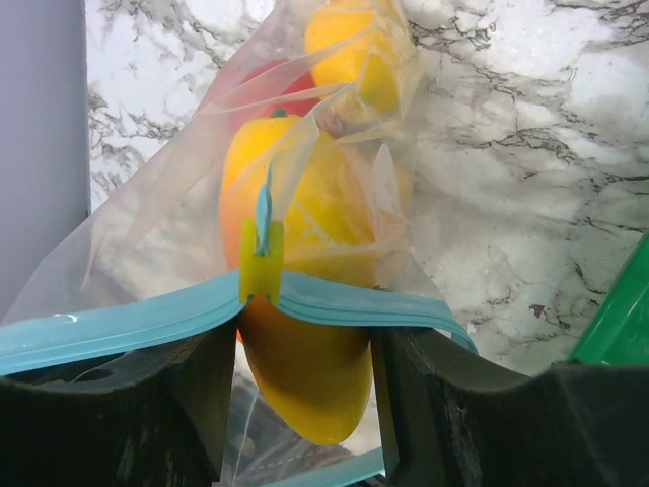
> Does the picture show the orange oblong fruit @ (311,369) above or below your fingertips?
Below.
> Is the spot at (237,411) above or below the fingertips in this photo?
Below.
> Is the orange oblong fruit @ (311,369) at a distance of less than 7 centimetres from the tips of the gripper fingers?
Yes.
